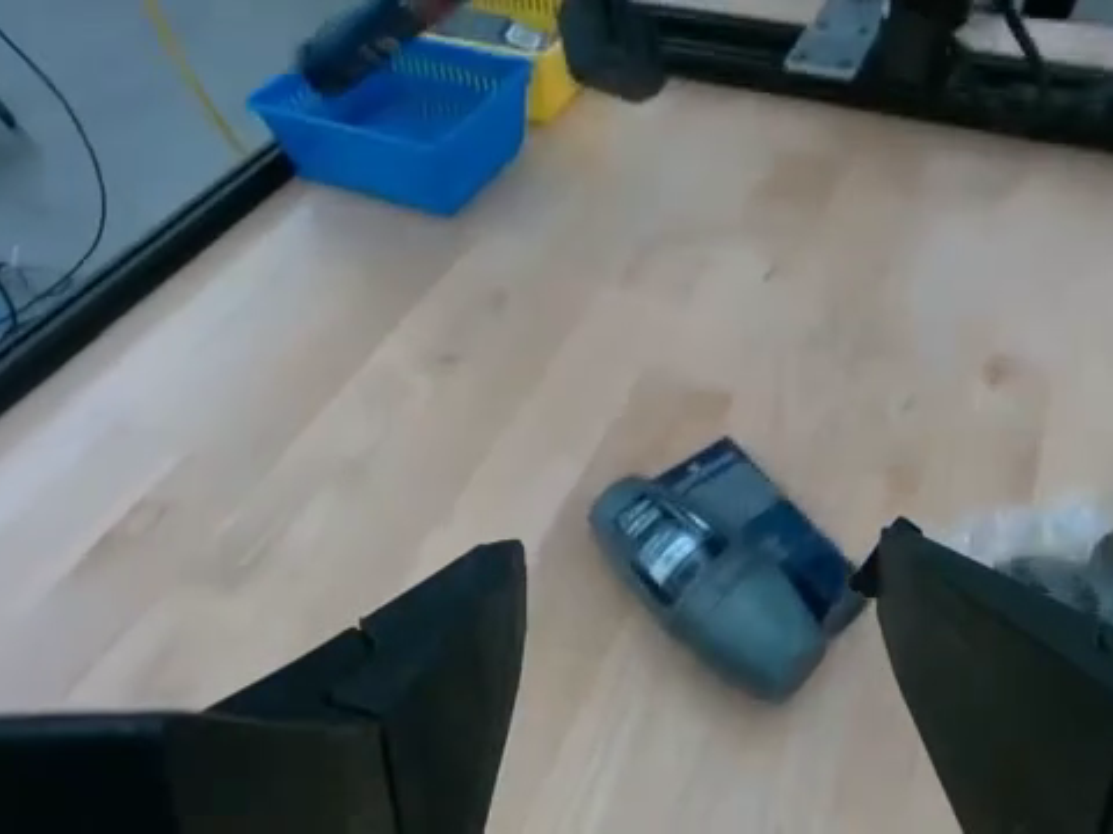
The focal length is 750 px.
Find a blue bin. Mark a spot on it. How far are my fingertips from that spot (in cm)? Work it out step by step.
Where the fingertips would meet: at (697, 556), depth ≈ 11.0 cm
Blue bin: at (418, 163), depth ≈ 43.9 cm
Forward = object depth − fingertip depth = 43.9 − 11.0 = 32.9 cm
Right of the fingertips ≈ -13.3 cm
Down from the fingertips ≈ -17.3 cm
Distance = √(forward² + right² + down²) = √(32.9² + (-13.3)² + (-17.3)²) = 39.5 cm
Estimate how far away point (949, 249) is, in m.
0.43
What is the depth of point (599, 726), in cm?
27.4
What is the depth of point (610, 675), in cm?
28.6
